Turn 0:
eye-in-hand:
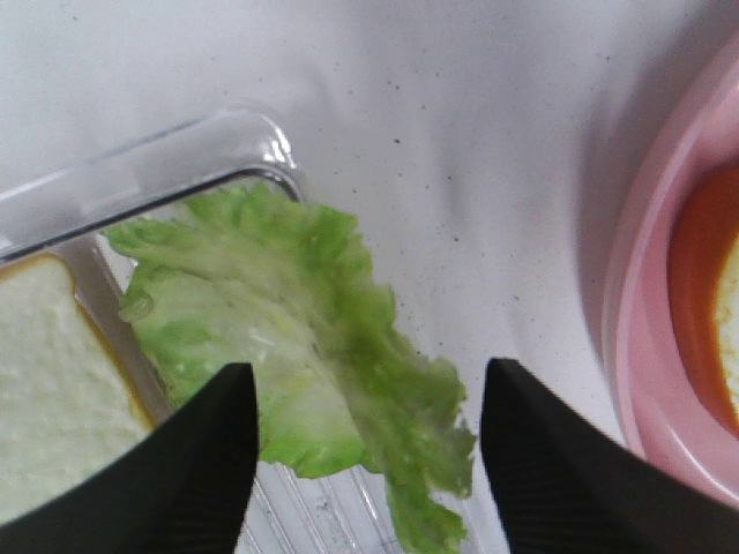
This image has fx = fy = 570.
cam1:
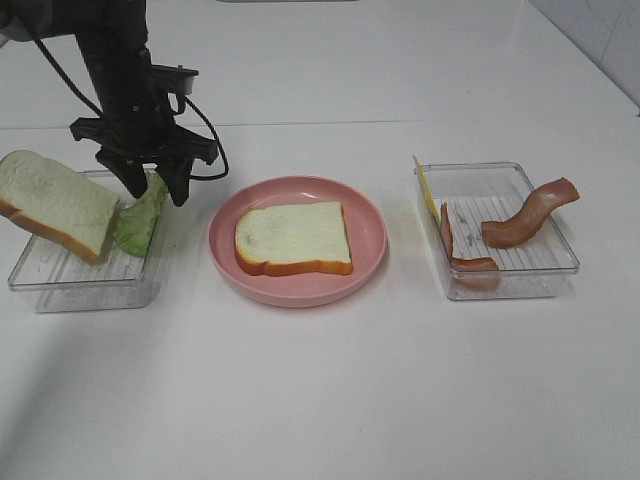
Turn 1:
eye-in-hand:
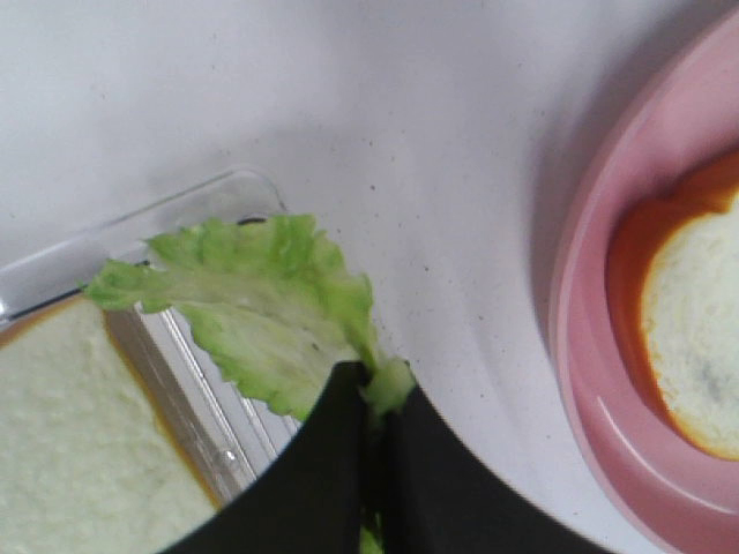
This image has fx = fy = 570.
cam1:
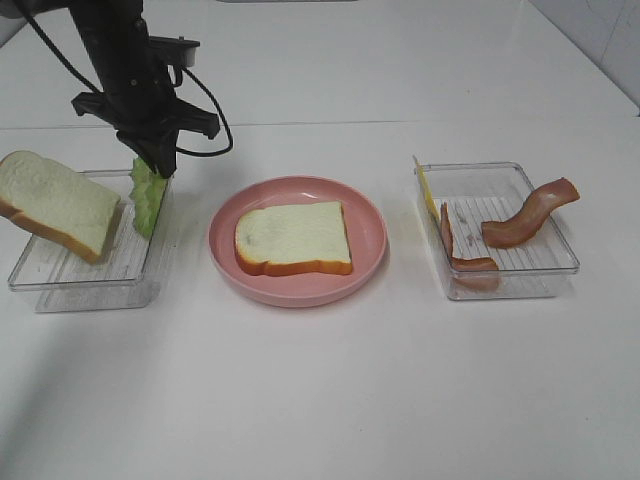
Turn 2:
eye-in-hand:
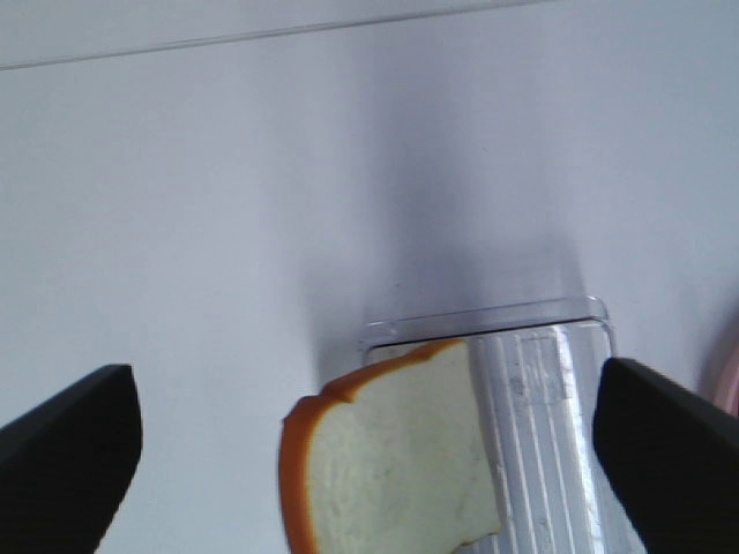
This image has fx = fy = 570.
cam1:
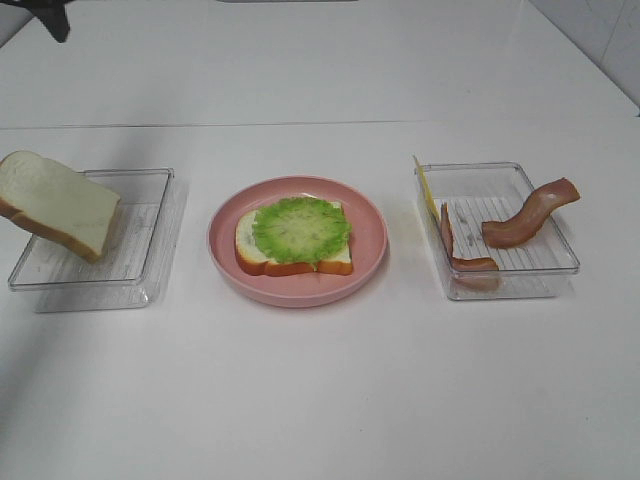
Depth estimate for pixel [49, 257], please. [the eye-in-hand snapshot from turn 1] The camera is 0.190 m from pixel [49, 257].
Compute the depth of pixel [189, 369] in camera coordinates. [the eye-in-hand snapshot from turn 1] It's roughly 0.203 m from the lens.
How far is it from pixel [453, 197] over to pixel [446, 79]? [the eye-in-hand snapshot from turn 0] 0.032 m or so.
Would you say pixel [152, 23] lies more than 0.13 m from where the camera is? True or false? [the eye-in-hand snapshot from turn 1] True.
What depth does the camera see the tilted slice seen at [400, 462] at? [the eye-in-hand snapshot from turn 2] It's roughly 0.276 m from the lens.
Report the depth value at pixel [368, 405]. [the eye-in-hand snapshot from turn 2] Maybe 0.268 m.
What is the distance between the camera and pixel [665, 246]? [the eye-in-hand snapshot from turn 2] Estimated at 0.351 m.
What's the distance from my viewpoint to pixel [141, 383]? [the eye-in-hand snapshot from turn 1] It's roughly 0.184 m from the lens.
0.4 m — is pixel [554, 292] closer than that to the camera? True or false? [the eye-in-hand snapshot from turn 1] True.
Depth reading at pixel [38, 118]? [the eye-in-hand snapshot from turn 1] About 0.178 m.
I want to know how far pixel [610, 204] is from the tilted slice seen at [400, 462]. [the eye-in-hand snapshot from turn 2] About 0.201 m, straight-line.
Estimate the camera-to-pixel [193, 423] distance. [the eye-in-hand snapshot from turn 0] 0.091 m from the camera.
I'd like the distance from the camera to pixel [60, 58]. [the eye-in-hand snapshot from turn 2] It's 0.355 m away.
